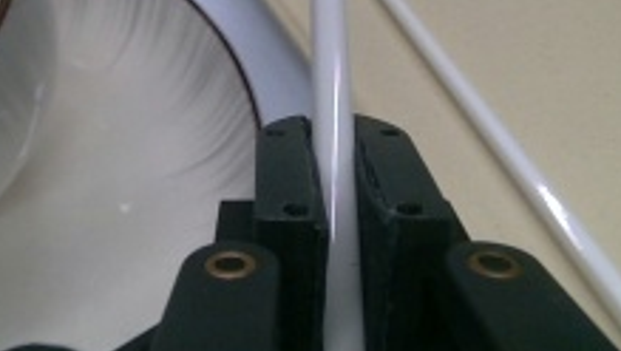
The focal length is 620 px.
distance from camera to the chopstick at x=324, y=7?
about 0.117 m
Identify whichever of the spot at x=21, y=304 and the spot at x=299, y=259 lies farther from the camera.
the spot at x=21, y=304
Based on this photo, what's the distance between the spot at x=21, y=304 and the chopstick at x=324, y=7?
about 0.108 m
